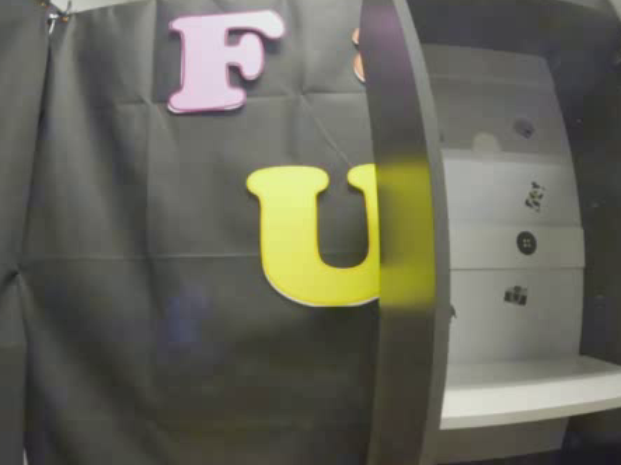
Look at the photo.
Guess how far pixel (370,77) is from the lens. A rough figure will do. Roughly 71 cm from the viewpoint.
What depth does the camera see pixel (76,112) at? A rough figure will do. I'd estimate 93 cm.
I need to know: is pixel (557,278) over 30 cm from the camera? yes
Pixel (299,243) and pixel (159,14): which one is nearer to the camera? It looks like pixel (299,243) is nearer.
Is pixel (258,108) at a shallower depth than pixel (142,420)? no
